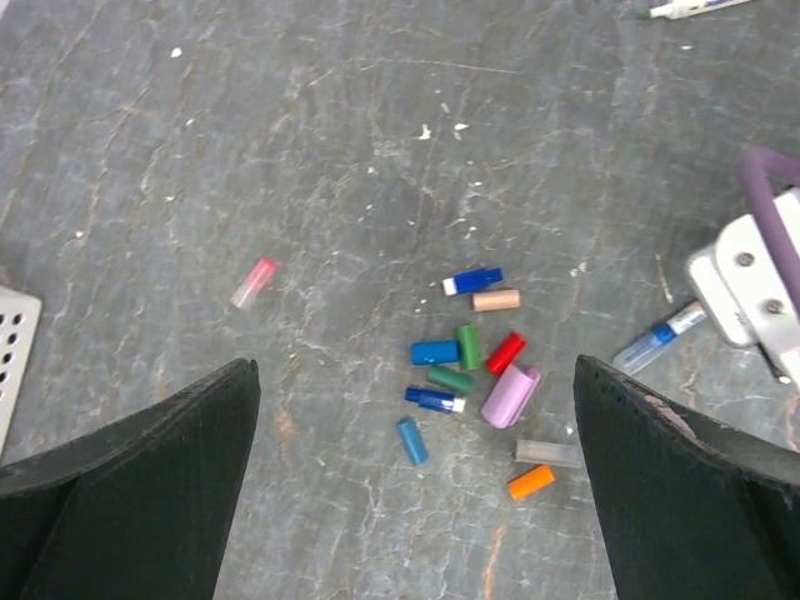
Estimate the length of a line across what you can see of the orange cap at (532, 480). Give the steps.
Physical size ≈ 3.1 cm
Edge pixels: (510, 493), (550, 471)
Size in pixels = √((550 − 510)² + (493 − 471)²) = 46 px
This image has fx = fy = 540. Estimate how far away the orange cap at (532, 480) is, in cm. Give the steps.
Distance = focal length × physical size ÷ size in pixels = 540 × 3.1 ÷ 46 = 36.4 cm
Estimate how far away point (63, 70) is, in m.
0.418
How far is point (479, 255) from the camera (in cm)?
37.4
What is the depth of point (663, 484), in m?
0.094
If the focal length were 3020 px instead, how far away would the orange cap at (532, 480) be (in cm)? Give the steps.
Distance = focal length × physical size ÷ size in pixels = 3020 × 3.1 ÷ 46 = 203.5 cm
